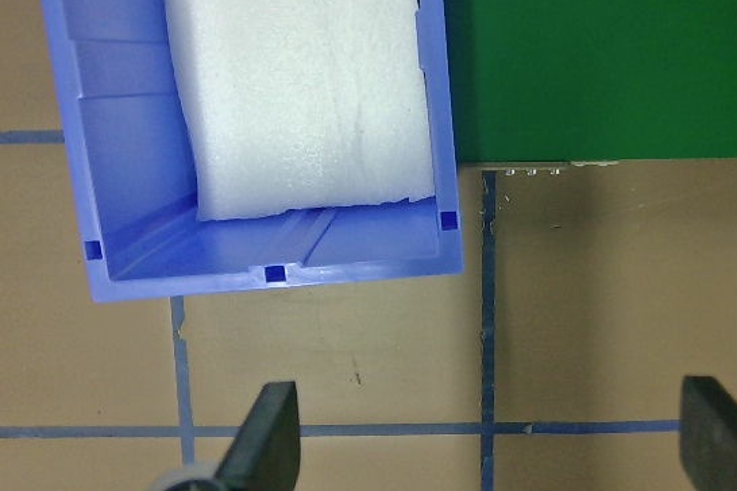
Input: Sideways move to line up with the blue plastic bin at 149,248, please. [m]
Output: Best guess: 0.184 m left.
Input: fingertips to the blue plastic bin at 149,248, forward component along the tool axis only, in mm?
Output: 209 mm ahead.
